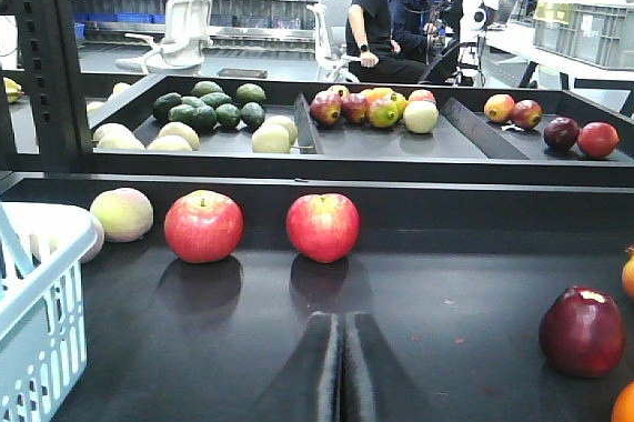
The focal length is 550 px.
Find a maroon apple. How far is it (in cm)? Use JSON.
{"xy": [599, 139], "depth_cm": 118.0}
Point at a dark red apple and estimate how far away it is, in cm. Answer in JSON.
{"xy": [581, 333], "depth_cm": 51.1}
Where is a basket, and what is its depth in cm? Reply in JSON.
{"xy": [36, 307], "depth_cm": 40.4}
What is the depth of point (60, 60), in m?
0.78
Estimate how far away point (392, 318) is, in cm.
63.1
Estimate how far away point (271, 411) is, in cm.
7.9
